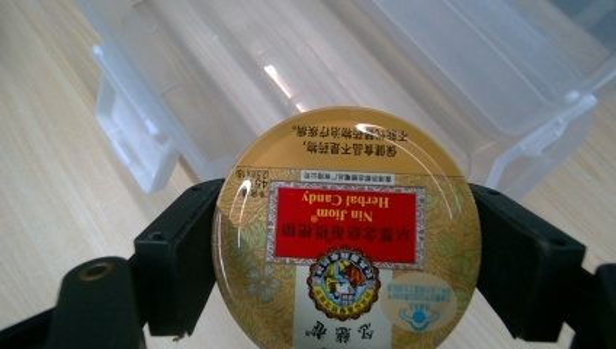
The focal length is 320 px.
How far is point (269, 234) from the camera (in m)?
0.070
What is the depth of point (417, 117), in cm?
27.2
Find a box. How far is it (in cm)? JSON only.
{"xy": [488, 69], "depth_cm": 29.0}
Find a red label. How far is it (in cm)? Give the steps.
Position in the image: (327, 218)
Opposite edges: (277, 222), (416, 228)
Size in pixels = sqrt((416 - 277)^2 + (228 - 222)^2) = 139 px
Physical size: about 3.1 cm
Depth = focal length * physical size / size in pixels = 320 * 3.1 / 139 = 7.1 cm
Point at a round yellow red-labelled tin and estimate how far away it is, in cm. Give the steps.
Position in the image: (347, 242)
Opposite edges: (214, 228), (478, 228)
Size in pixels = 478 - 214 = 264 px
Physical size: about 5.9 cm
Depth = focal length * physical size / size in pixels = 320 * 5.9 / 264 = 7.2 cm
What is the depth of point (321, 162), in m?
0.072
